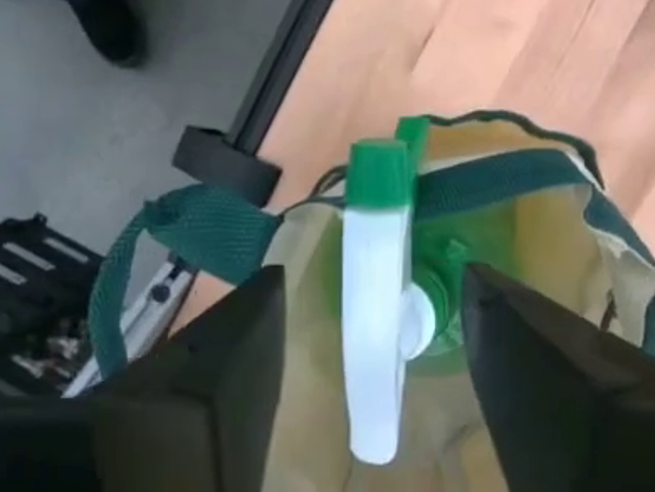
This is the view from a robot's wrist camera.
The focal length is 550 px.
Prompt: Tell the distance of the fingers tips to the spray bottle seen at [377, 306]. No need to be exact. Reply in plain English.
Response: Distance from the claw tips to the spray bottle seen at [377, 306] is estimated at 1 cm.

